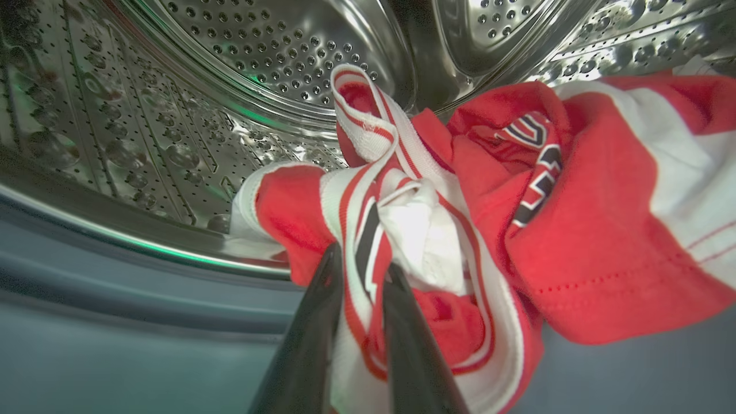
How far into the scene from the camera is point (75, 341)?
88 mm

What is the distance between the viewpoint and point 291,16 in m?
0.30

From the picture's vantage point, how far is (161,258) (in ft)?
0.40

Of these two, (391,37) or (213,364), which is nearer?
(213,364)

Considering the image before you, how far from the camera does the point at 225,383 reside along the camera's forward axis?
10.1 centimetres

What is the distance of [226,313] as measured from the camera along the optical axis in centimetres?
12.1

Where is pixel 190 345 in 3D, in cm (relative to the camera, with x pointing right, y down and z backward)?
(-6.8, 4.8, -10.5)

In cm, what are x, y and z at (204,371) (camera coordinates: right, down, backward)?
(-6.0, 5.5, -10.0)

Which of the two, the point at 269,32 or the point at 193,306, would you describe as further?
the point at 269,32

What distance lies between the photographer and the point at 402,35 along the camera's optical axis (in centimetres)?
32.9

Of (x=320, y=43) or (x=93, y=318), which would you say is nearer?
(x=93, y=318)

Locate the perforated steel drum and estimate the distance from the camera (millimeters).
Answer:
(276, 51), 334 millimeters

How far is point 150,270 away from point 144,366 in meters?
0.04

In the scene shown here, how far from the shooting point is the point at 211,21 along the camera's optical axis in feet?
1.00

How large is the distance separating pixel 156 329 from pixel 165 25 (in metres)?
0.36

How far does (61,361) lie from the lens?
3.25 inches

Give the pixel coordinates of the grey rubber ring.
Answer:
(114,299)

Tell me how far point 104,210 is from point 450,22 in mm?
359

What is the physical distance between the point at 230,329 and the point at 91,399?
47mm

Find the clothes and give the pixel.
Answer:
[598,230]
